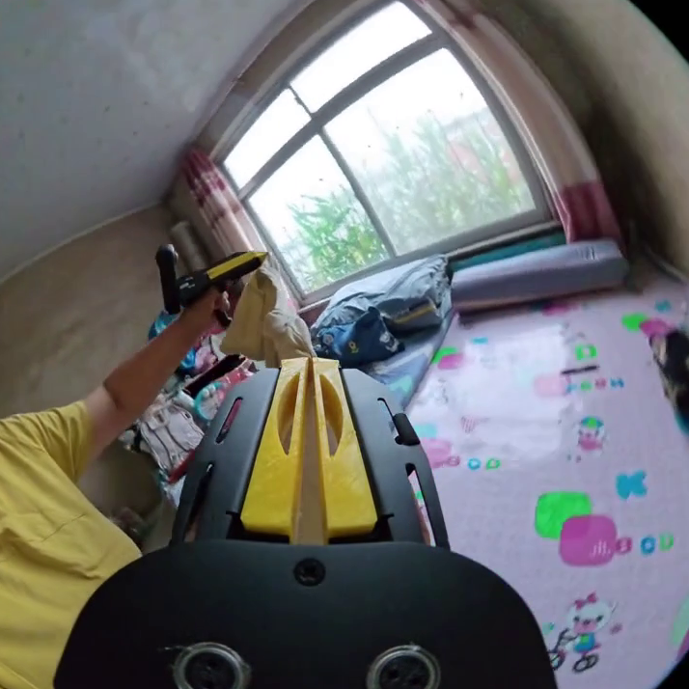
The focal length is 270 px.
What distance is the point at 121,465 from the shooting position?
1931mm

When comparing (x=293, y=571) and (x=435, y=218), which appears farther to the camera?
(x=435, y=218)

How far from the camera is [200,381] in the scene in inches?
69.55

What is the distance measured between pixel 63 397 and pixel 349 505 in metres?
3.214

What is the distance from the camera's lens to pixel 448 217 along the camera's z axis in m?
1.743

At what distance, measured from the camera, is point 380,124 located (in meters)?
1.592

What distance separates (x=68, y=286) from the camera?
6.148 ft

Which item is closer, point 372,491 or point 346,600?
point 346,600

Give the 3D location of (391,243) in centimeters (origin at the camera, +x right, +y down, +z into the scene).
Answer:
(37.0, -77.1, 202.4)

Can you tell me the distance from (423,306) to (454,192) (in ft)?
3.191

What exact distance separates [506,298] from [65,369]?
358.5 cm

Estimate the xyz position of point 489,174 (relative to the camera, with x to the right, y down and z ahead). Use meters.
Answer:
(0.971, -1.098, 1.460)

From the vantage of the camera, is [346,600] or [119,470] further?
[119,470]

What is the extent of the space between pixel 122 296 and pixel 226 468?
328.5 cm

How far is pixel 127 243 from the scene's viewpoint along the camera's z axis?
2.368 m

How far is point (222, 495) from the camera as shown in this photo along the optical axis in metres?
0.058

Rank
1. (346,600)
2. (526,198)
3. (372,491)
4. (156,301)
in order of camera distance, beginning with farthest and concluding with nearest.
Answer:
(156,301) > (526,198) > (372,491) > (346,600)

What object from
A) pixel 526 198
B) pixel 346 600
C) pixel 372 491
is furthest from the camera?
pixel 526 198

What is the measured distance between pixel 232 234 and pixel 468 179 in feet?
6.590

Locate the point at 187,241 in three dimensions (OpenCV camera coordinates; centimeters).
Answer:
(-174.3, -120.6, 265.4)

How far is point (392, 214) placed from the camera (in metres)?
1.923

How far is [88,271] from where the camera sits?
80.17 inches

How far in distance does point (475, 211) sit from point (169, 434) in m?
2.544
